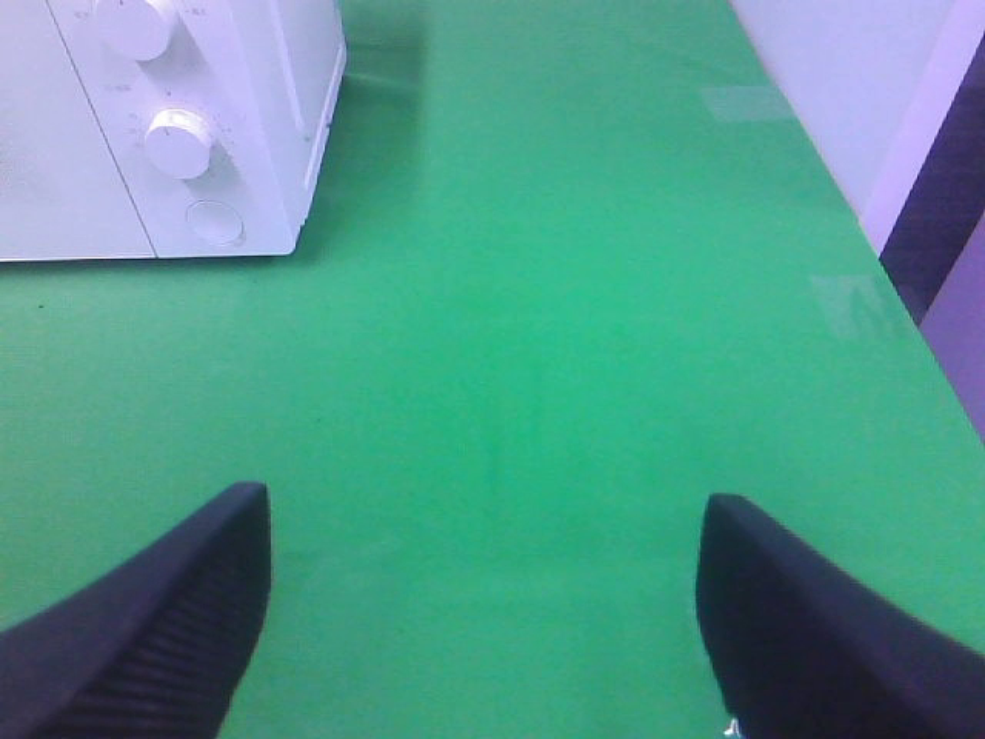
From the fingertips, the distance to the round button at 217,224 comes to 0.42 m.
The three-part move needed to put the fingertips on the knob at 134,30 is 0.17 m to the left, 0.08 m up and 0.32 m forward.
